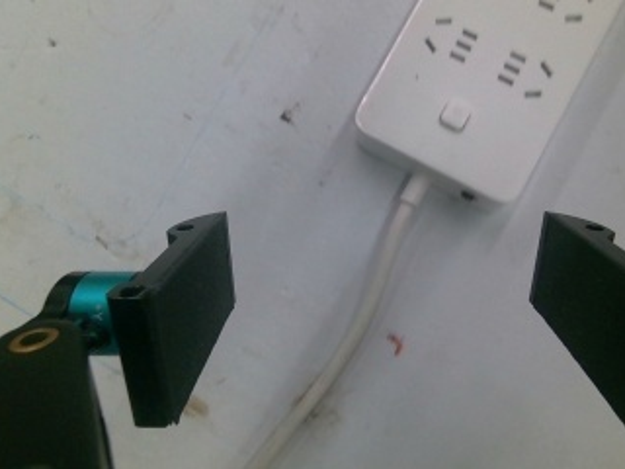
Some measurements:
Point (299,354) is at a depth of 224 millimetres.
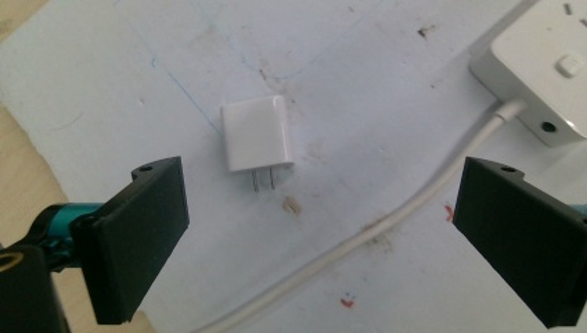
Point (366,157) is at a depth of 223 millimetres.
